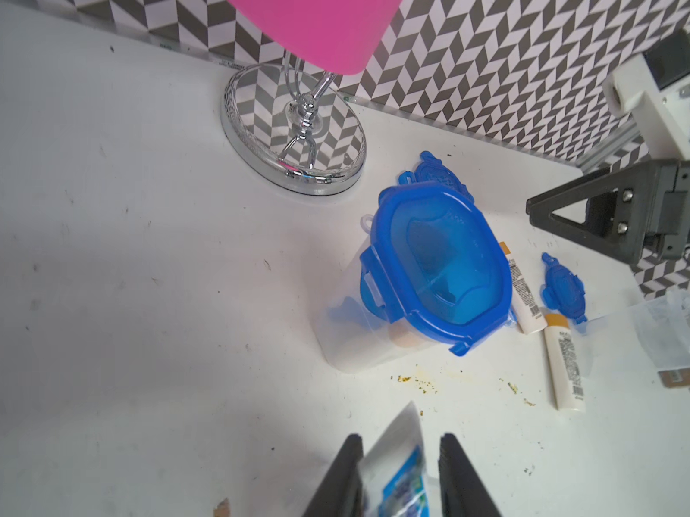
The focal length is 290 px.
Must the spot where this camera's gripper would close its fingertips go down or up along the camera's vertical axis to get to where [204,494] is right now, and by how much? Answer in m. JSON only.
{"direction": "down", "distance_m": 0.081}

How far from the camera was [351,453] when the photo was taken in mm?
78

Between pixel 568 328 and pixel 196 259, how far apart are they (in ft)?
1.411

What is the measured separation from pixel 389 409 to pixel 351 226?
17.4 cm

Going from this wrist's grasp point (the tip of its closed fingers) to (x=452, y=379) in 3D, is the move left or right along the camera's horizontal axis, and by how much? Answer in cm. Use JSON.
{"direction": "right", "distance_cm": 9.7}

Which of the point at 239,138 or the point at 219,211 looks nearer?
the point at 219,211

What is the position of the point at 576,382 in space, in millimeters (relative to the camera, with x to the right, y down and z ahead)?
(282, 141, 307)

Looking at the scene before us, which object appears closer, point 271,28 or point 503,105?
point 271,28

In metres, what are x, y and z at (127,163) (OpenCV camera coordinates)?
(-0.167, -0.069, 0.263)

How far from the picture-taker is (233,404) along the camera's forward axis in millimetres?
212

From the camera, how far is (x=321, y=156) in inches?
12.52

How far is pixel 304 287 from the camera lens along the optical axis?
0.268 metres

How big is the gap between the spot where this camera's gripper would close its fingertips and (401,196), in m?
0.104

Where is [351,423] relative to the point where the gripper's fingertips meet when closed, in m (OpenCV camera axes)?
(-0.008, 0.070, 0.140)

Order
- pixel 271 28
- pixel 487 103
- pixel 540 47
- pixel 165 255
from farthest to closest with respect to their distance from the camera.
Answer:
pixel 487 103 > pixel 540 47 > pixel 165 255 > pixel 271 28

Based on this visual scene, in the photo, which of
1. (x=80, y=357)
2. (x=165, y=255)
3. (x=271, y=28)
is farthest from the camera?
(x=165, y=255)

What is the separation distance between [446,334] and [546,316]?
32.6 cm

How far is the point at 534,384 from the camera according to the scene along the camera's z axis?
1.032ft

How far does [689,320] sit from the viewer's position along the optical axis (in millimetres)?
252

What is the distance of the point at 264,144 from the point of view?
298mm

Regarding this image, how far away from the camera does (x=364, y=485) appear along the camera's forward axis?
0.086 meters

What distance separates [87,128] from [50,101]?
0.028 metres

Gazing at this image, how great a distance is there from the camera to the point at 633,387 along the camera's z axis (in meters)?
0.382

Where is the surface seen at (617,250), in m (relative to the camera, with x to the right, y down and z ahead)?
(0.199, -0.007, 0.185)

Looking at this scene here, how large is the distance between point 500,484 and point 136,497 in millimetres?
287

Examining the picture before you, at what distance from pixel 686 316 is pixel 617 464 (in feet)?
0.658

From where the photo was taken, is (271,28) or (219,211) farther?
(219,211)
